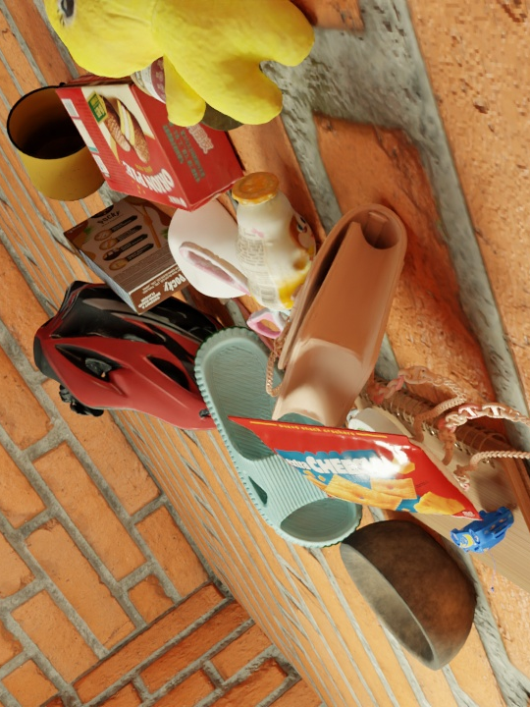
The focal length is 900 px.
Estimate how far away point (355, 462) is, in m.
0.590
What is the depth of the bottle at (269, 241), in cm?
69.8
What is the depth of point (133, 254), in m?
1.011
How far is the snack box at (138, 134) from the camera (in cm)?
81.5
